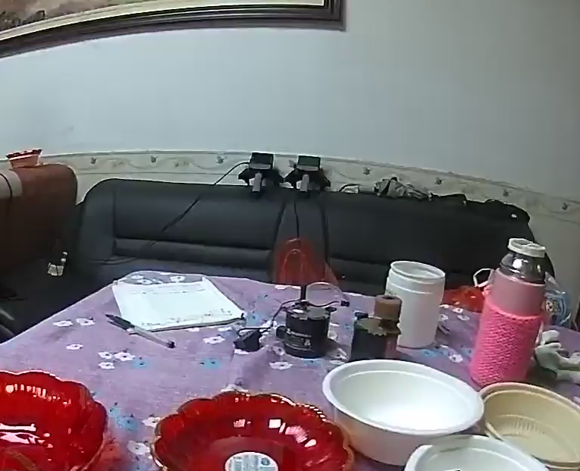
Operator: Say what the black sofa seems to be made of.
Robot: Leather or imitation leather
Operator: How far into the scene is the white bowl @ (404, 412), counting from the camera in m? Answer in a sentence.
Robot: In this image, the depth of the white bowl @ (404, 412) is roughly 0.443 metres.
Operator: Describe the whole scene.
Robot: A table with a purple floral cover holds a variety of items, including red scalloped dishes, pale bowls, a notebook with a pen, a white jar and a bottle in a pink sleeve. Behind it is a black sofa with two dark devices on top of its backrest. The wall behind has a decorative border and part of a framed picture.
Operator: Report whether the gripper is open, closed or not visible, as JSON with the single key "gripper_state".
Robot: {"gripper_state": "not visible"}
